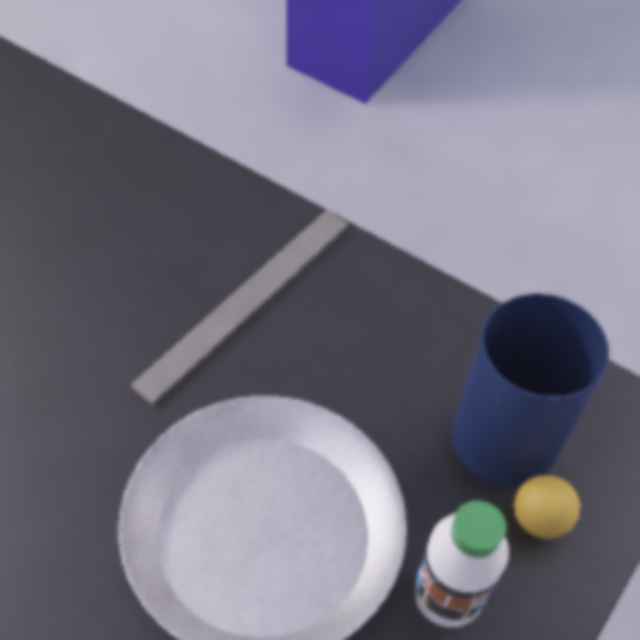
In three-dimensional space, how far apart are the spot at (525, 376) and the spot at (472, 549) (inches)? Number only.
8
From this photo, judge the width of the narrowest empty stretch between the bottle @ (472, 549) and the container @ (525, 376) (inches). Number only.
3
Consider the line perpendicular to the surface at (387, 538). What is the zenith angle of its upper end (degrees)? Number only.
44
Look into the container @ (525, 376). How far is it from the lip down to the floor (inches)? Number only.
5
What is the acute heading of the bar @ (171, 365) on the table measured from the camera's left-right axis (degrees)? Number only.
50
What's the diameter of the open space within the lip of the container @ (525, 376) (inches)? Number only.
3
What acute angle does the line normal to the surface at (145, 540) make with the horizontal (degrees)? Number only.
50
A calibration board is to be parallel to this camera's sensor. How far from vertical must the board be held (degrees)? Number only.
55
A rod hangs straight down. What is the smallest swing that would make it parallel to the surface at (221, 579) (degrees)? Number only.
90
